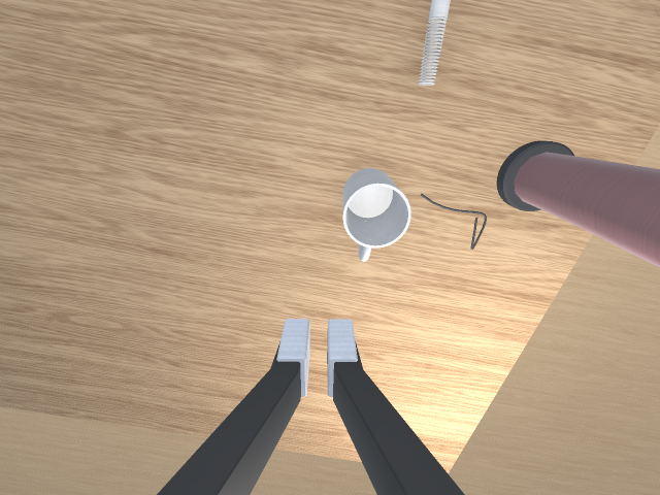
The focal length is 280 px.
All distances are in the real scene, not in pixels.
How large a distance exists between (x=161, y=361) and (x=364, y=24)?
25.53 inches

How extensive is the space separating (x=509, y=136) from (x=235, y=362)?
58.3 centimetres

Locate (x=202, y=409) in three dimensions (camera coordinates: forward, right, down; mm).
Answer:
(605, -275, 350)

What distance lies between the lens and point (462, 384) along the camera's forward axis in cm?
54.2

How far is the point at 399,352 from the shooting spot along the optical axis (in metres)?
0.516

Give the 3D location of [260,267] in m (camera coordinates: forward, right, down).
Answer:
(0.456, -0.113, 0.033)

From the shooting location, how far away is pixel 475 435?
202.3cm

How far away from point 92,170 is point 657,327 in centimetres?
255.2

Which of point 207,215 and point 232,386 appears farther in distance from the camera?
point 232,386

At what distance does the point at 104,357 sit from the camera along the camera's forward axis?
0.553m

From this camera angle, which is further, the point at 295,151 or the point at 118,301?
the point at 118,301

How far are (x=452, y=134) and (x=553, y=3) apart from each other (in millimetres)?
158

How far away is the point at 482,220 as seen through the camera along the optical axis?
409 millimetres

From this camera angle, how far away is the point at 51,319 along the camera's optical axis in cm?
51.9

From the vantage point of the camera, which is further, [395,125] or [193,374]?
[193,374]

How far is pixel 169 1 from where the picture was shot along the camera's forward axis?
32.0cm

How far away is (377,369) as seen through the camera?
0.536m
